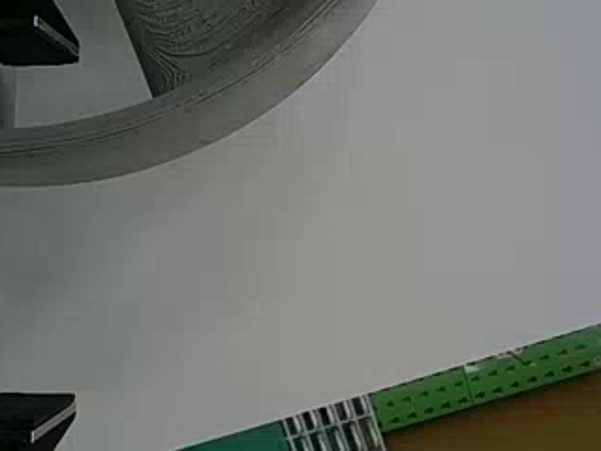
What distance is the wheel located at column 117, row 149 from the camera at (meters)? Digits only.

0.116

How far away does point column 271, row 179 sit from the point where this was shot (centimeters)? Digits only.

22.1

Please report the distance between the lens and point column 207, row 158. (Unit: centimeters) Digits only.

22.0

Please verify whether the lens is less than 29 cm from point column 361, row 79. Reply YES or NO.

YES.

